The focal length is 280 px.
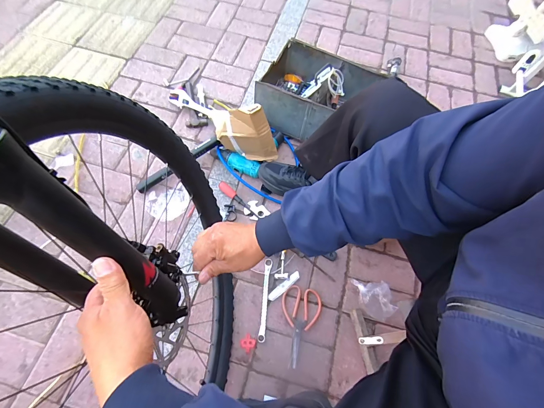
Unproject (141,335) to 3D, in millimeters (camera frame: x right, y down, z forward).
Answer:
(-127, 128, 272)

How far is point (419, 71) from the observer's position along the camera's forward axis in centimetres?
118.3

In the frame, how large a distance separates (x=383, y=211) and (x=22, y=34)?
1.48 metres

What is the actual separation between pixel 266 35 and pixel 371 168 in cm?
114.4

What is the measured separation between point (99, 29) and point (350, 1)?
1.14 m

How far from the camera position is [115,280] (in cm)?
29.1

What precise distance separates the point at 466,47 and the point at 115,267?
5.210 ft

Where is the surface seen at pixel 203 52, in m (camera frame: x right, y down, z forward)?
(-0.287, -0.630, 1.165)

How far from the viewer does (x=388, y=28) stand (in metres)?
1.29

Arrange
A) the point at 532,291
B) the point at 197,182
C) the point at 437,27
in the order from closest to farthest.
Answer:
the point at 532,291
the point at 197,182
the point at 437,27

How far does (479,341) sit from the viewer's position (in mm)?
211

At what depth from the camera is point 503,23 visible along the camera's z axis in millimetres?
1240

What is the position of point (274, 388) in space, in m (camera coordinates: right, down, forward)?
(0.006, 0.454, 0.690)

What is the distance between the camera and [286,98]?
0.85 m

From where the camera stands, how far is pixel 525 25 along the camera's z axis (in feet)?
3.79

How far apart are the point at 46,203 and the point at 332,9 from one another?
1.51m

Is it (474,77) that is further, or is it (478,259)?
(474,77)

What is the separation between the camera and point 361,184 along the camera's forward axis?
0.36 meters

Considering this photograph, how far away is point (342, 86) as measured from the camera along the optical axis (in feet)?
3.20

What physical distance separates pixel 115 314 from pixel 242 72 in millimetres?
1072

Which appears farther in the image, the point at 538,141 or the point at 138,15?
the point at 138,15

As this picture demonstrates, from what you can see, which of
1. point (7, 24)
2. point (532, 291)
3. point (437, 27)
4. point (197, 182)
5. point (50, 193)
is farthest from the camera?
point (437, 27)

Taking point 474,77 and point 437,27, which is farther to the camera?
point 437,27
